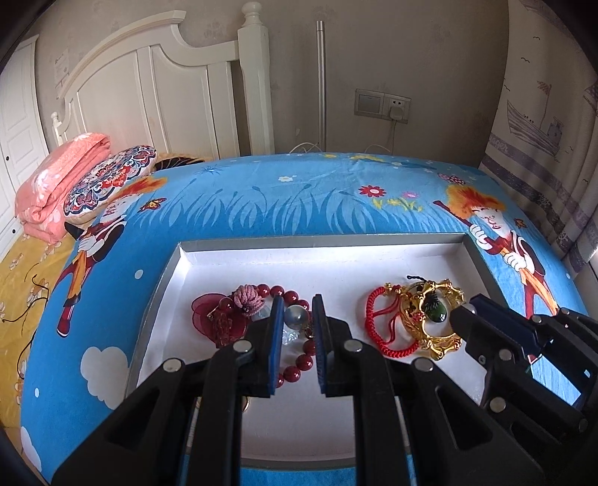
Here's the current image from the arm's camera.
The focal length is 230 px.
Prompt: dist the surface at (x=163, y=285) to the surface at (x=304, y=78) (cm)?
Response: The straight-line distance between the surface at (x=163, y=285) and the surface at (x=304, y=78) is 68.7 cm.

Prompt: Estimate the distance between the camera and the surface at (x=308, y=130). Give it in cm.
Response: The surface at (x=308, y=130) sits 68.7 cm from the camera.

Prompt: How far off is the surface at (x=339, y=165) from the surface at (x=332, y=57) (cm)?
Response: Measured point to point, the surface at (x=332, y=57) and the surface at (x=339, y=165) are 44.5 cm apart.

Prompt: More than 100 cm between the camera and the surface at (x=440, y=95)? True or false?
Response: False

